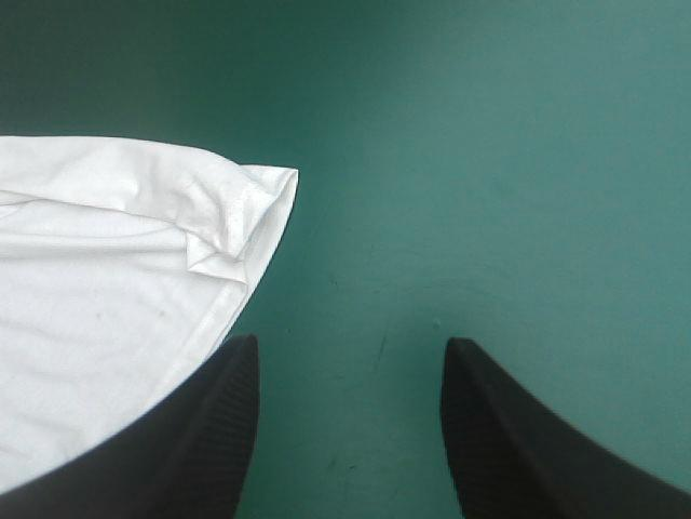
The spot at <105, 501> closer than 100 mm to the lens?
yes
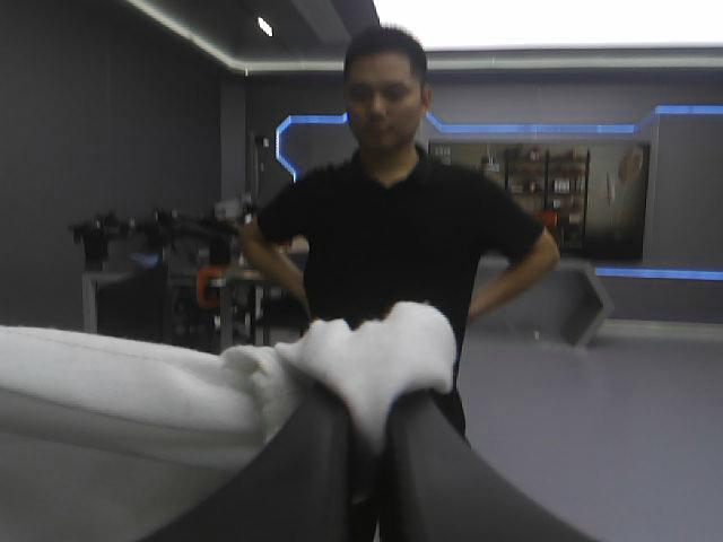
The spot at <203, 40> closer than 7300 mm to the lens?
yes
